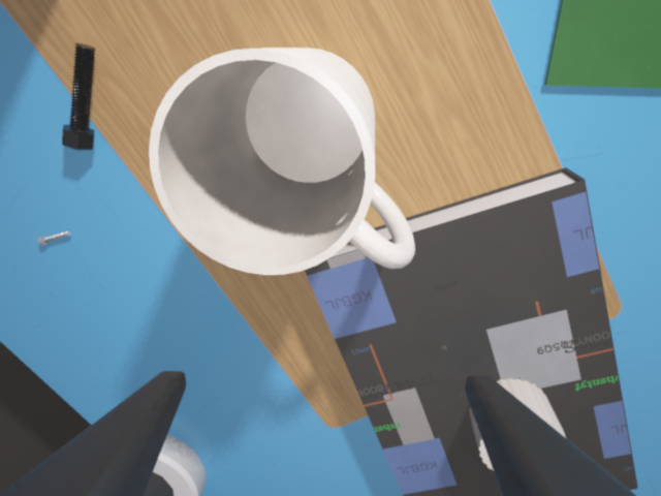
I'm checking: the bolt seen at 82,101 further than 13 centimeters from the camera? yes
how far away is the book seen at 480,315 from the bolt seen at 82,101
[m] 0.25 meters
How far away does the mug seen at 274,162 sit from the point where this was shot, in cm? 26 centimeters
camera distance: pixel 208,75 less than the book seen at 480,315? yes
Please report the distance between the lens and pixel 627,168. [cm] 25 centimeters
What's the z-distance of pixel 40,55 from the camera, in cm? 25 centimeters
